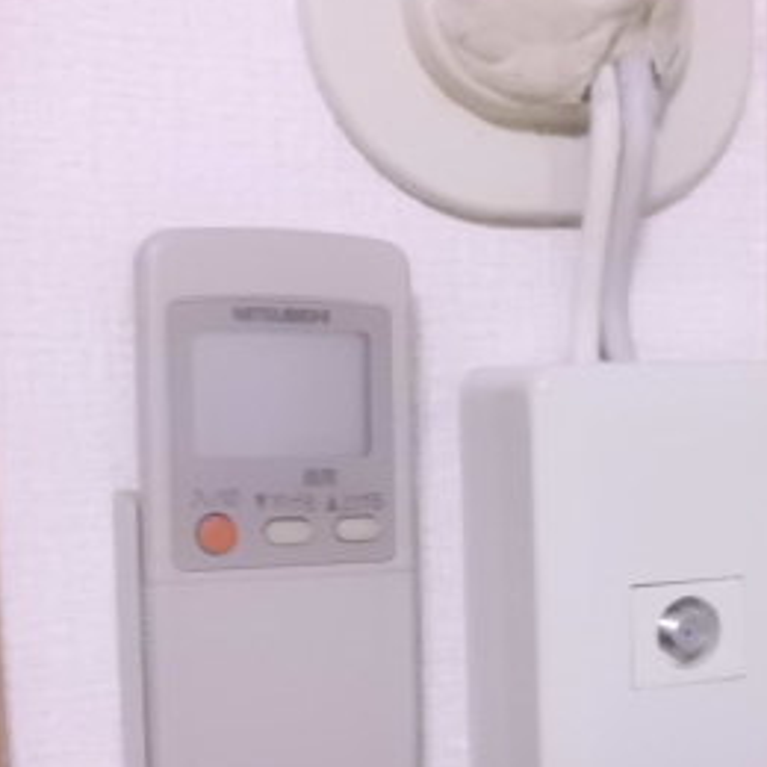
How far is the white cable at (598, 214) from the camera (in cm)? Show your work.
Endpoints: (609, 65), (587, 363)
Actual size ≈ 7.2 cm
Apparent size = √((609 - 587)² + (363 - 65)²) = 299 px
Focal length ≈ 1420 px
Depth = focal length · actual size / apparent size = 1420 · 7.2 / 299 = 34.2 cm
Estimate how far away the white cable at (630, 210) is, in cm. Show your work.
Endpoints: (638, 58), (622, 362)
Actual size ≈ 7.3 cm
Apparent size = √((638 - 622)² + (362 - 58)²) = 304 px
Depth = focal length · actual size / apparent size = 1420 · 7.3 / 304 = 34.1 cm
